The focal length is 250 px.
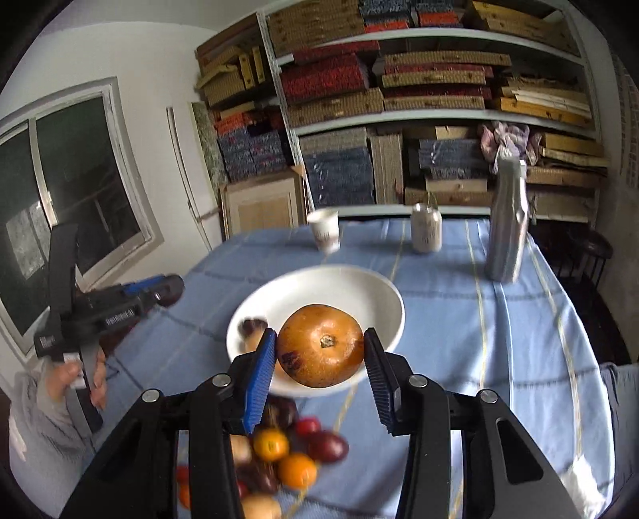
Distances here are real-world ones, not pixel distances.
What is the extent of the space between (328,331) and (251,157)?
1680 mm

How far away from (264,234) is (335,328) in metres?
0.67

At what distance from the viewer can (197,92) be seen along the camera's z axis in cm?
124.8

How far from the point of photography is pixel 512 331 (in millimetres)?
257

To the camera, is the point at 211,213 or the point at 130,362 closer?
the point at 130,362

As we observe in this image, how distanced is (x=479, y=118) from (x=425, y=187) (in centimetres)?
53.7

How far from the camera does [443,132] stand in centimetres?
101.0

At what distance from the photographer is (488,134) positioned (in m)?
0.88

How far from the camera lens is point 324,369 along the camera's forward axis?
0.345 feet

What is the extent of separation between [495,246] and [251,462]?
1.499ft

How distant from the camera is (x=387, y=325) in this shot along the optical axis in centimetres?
31.9

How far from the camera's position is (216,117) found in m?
1.42

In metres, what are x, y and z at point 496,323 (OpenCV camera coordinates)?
(0.250, 0.074, 0.282)

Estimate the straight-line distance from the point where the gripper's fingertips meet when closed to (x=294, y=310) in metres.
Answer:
0.29

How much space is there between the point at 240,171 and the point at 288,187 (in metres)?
0.50

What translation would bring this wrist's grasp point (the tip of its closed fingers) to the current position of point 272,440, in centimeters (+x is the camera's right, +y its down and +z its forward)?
(-4.8, 12.8, 6.7)

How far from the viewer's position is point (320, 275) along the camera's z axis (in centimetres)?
44.2

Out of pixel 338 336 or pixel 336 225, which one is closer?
pixel 338 336

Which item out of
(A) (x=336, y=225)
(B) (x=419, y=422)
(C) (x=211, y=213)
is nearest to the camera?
(B) (x=419, y=422)

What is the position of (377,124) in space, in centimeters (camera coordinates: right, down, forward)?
(31.7, -84.2, 119.4)

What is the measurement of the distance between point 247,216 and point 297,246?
3.405 ft

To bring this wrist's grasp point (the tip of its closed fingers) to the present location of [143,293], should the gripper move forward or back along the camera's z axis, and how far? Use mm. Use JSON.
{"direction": "forward", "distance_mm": 53}

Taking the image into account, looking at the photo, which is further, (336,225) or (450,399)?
(336,225)

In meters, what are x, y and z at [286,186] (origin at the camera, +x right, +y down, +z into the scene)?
(-0.201, -0.501, 1.372)

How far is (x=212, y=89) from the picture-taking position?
48.80 inches

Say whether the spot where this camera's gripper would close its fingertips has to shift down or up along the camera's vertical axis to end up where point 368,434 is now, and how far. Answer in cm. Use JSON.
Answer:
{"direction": "down", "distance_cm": 13.3}

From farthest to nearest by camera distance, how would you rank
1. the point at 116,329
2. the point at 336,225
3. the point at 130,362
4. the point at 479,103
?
the point at 479,103 > the point at 336,225 > the point at 130,362 > the point at 116,329
